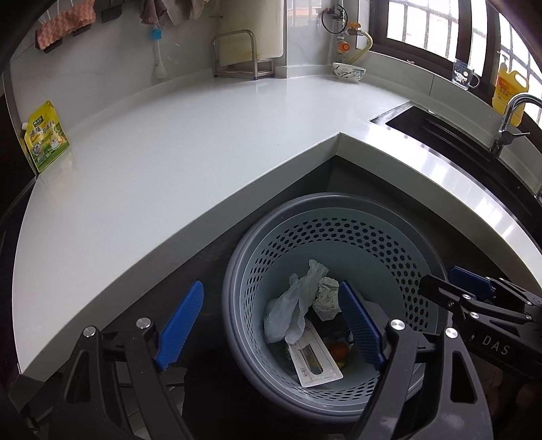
Give the 3D distance separating point 238,323 and point 335,178. In inches, please. No need to be exact.
=> ~10 inches
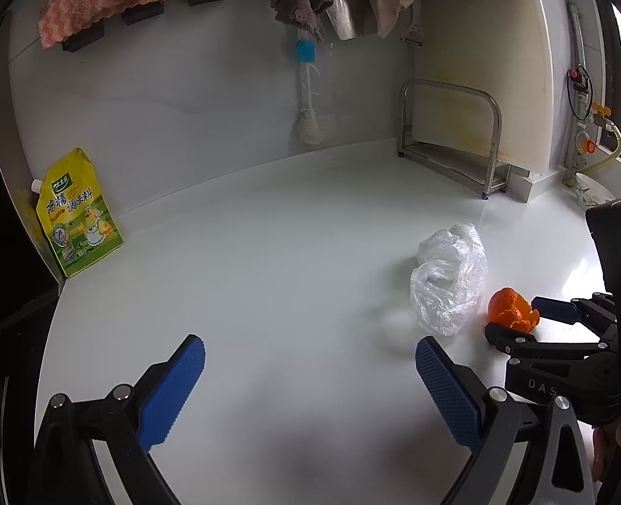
Give the 3D distance separating point 217,53 and point 126,109. In inches, please. No need to be exact.
=> ~6 inches
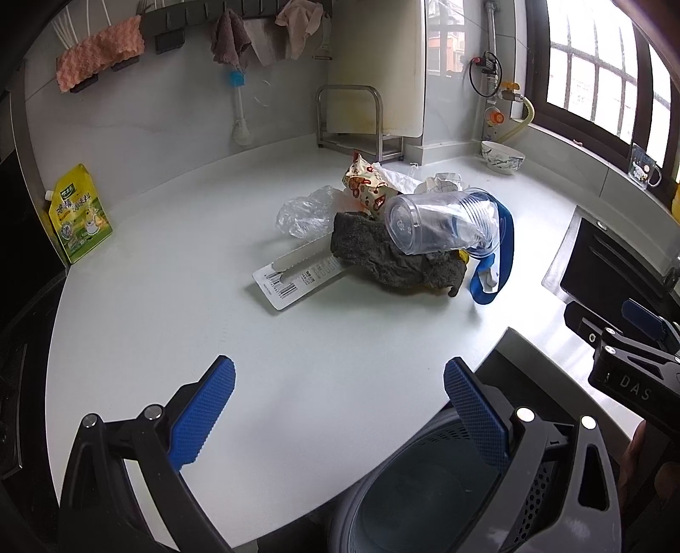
Give the 3D distance separating point 322,74 and point 126,251. In inches, please. No need to be exact.
=> ~23 inches
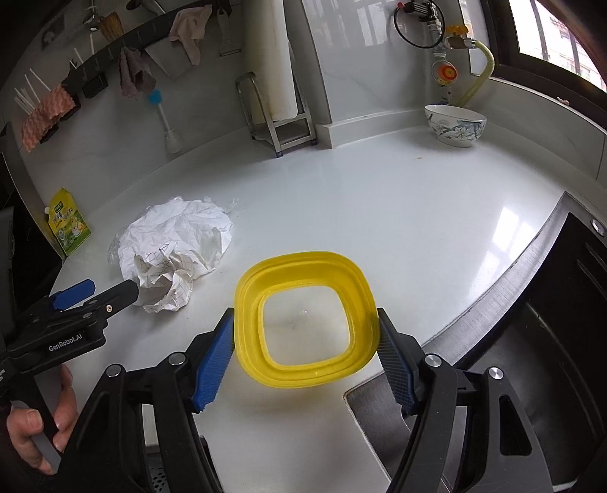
Give the 3D distance separating point 450,353 and point 233,266. In inches, please. No need to be exact.
=> ~8 inches
